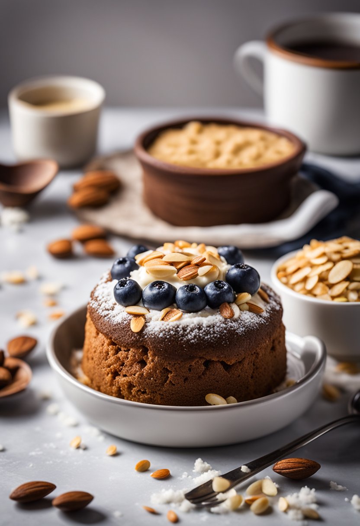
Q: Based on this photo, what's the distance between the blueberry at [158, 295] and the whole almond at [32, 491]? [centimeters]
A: 10.3 cm
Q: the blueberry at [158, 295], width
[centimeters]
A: 1.6 cm
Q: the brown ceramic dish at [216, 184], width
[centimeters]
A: 9.7 cm
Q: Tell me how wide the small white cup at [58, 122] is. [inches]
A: 2.8 in
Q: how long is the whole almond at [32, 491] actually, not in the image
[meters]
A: 0.021 m
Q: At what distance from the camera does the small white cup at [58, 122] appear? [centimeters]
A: 78.0 cm
